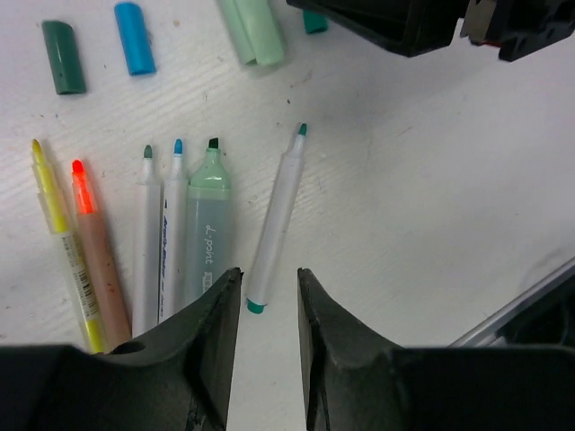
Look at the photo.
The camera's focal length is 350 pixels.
Who's closer to the camera, the point at 451,187 or the point at 170,59?
the point at 170,59
Straight-line distance, the point at 240,153 to the point at 160,414? Measure in cm. Round it.
16 centimetres
Looking at this photo, what's the depth of the point at 240,153? Measure in cm. Round it.
19 centimetres
In this picture, how far from the camera is the point at 180,149? Measure in cm. Round it.
18 centimetres
What distance separates the point at 288,253 from the camera? Measure in cm. Round it.
21 centimetres
Give the depth of the point at 296,416 relative to the camera. Measure in cm. Round it.
24 centimetres
The point at 180,149 is how far from the point at 170,59? Measure in cm. Round it.
5 centimetres
For this image, determine the depth of the point at 160,414. Measure in cm. Round it.
5 centimetres
